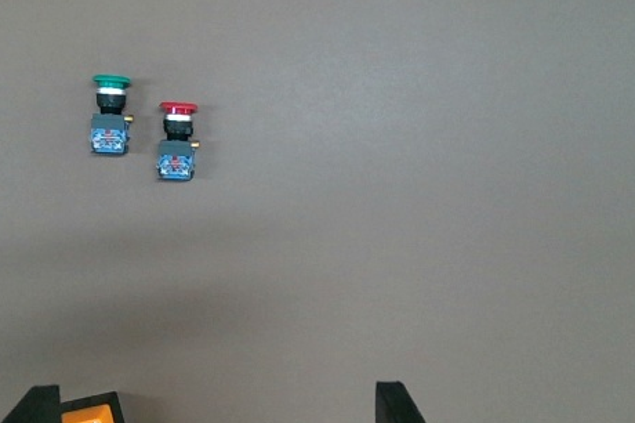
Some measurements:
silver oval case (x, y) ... not in frame
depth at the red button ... 53.5 centimeters
